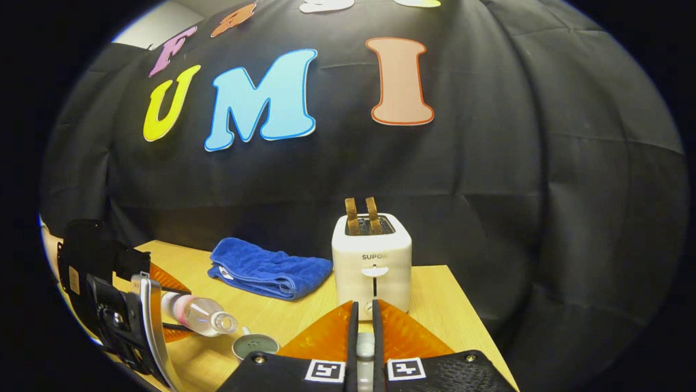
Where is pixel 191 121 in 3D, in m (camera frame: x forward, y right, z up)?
(0.534, -0.513, 0.282)

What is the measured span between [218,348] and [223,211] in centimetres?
45.1

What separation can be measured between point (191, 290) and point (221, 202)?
300 mm

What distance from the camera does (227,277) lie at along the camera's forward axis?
1.456ft

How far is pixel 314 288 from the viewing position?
0.418 metres

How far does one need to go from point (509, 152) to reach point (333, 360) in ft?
1.814

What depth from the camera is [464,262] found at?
1.593 feet

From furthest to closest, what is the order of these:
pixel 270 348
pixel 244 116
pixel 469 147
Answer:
pixel 244 116 > pixel 469 147 > pixel 270 348

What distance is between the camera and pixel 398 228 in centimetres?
36.5

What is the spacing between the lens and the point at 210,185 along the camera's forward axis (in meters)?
0.560

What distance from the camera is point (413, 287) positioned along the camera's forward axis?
1.377 feet

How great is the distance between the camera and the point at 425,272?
487mm

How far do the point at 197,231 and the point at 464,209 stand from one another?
81.3 centimetres

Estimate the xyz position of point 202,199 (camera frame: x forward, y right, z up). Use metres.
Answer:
(0.570, -0.455, -0.004)

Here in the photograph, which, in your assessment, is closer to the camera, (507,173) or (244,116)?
(507,173)

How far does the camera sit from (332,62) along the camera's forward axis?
0.470m

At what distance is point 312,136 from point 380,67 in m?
0.267

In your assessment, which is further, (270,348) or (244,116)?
(244,116)

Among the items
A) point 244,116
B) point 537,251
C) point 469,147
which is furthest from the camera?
point 244,116

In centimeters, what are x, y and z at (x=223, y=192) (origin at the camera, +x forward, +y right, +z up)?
(55.9, -36.1, 1.6)

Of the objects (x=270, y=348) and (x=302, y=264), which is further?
(x=302, y=264)

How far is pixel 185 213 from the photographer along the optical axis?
0.585 metres

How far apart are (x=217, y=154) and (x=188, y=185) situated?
167 mm
